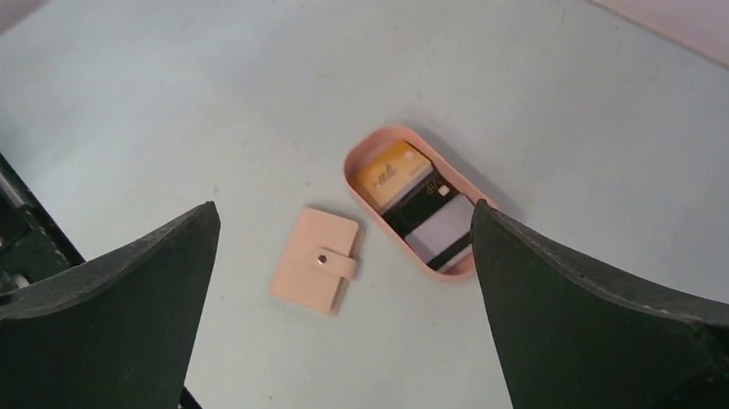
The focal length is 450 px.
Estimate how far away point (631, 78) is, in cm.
56.9
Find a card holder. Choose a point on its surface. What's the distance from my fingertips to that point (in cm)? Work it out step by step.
Where the fingertips would meet: pixel (343, 213), depth ≈ 14.9 cm
Card holder: pixel (316, 272), depth ≈ 48.6 cm
Forward = object depth - fingertip depth = 48.6 - 14.9 = 33.7 cm
Right of the fingertips ≈ -3.4 cm
Down from the fingertips ≈ 10.2 cm
Total distance = sqrt(forward^2 + right^2 + down^2) = sqrt(33.7^2 + (-3.4)^2 + 10.2^2) = 35.4 cm
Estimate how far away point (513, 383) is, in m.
0.113
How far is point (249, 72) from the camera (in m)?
0.636
